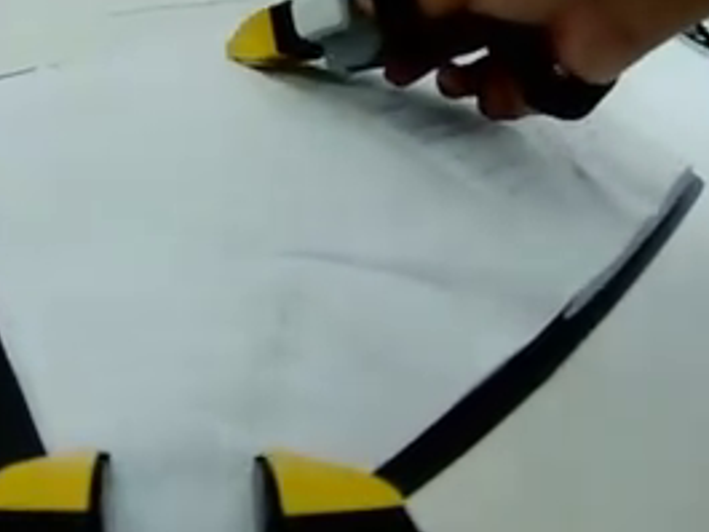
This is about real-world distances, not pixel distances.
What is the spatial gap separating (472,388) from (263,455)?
65mm

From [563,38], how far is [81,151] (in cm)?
21.3

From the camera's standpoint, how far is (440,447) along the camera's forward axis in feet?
0.476

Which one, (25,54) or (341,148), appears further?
(25,54)

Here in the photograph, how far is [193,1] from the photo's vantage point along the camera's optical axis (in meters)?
0.473

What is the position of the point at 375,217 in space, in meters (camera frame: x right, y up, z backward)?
(0.008, 0.018, -0.209)

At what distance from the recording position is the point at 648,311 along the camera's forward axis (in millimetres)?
208

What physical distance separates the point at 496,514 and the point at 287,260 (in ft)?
0.339

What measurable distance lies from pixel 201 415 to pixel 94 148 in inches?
5.81

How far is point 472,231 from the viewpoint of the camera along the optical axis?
8.36 inches

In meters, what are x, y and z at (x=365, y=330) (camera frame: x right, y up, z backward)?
(0.004, -0.019, -0.166)

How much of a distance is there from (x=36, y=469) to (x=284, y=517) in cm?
4.8

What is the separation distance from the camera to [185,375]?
0.142 metres

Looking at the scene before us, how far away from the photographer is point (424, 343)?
0.165 metres

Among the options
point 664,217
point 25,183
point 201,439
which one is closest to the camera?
point 201,439

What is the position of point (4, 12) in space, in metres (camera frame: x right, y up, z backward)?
(-0.312, 0.235, -0.404)

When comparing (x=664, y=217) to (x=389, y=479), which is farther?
(x=664, y=217)

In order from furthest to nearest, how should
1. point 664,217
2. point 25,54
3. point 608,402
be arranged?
point 25,54
point 664,217
point 608,402

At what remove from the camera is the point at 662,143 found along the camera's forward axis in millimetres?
370

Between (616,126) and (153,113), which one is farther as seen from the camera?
(616,126)

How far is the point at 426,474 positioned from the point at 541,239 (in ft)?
0.371

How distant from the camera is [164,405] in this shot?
134mm

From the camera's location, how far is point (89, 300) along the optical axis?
155mm
